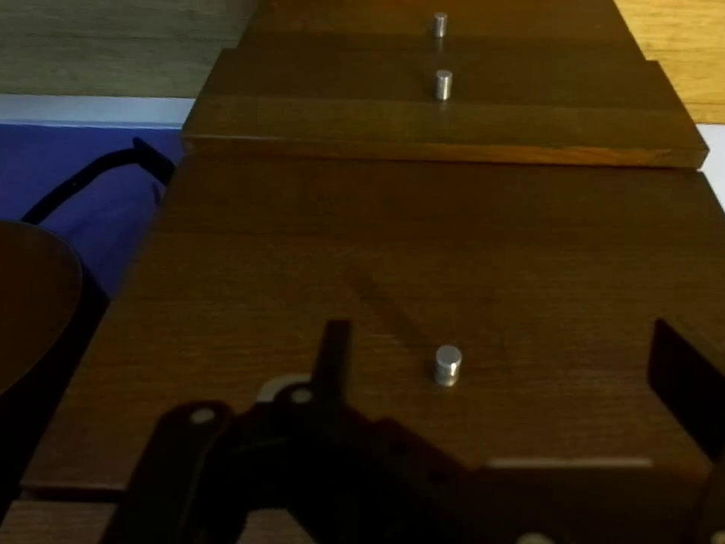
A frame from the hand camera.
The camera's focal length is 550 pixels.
<question>Is pixel 455,329 more distant from the camera than 20 inches? Reply YES or NO.</question>
<answer>NO.</answer>
<question>Give me the range from the camera to pixel 639,291. Reply in plain English.</question>
<answer>Somewhere near 11.4 inches.</answer>
<question>Work out how far pixel 477,163 is from the camera's viewpoint. Reply in plain English.</question>
<answer>Roughly 14.6 inches from the viewpoint.</answer>
